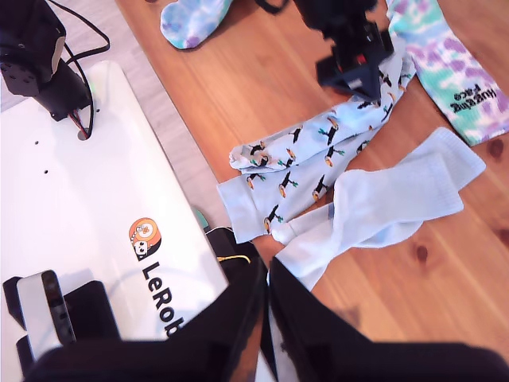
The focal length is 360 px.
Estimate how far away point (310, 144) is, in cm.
41.4
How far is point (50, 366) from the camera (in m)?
0.05
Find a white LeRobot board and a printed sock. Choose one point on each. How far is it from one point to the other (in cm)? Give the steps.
White LeRobot board: at (69, 215), depth: about 43.7 cm
Printed sock: at (188, 20), depth: about 52.3 cm
Gap across the image: about 30.4 cm
Depth gap = 52.3 - 43.7 = 8.6 cm
Total distance = sqrt(gap across the image^2 + depth gap^2) = sqrt(30.4^2 + 8.6^2) = 31.6 cm
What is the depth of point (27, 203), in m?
0.45
